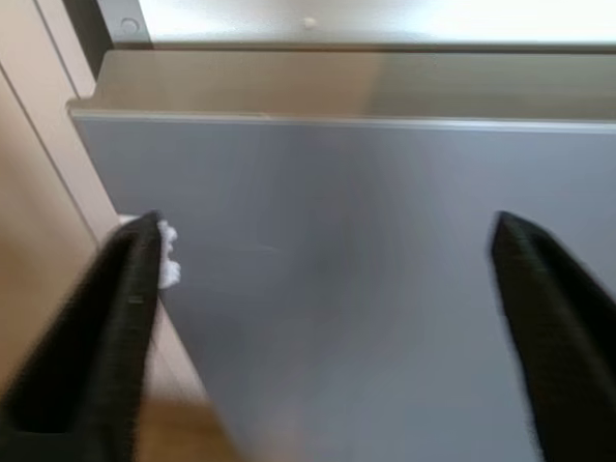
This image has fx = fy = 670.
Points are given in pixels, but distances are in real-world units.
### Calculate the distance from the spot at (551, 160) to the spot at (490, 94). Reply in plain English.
It comes to 5.1 centimeters.

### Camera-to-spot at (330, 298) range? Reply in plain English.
52.7 centimeters or so.

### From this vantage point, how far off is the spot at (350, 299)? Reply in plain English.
Roughly 52.5 centimeters from the viewpoint.

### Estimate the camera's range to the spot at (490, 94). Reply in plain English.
Around 38.3 centimeters.

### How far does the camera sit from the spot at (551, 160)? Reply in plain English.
I'd estimate 38.8 centimeters.

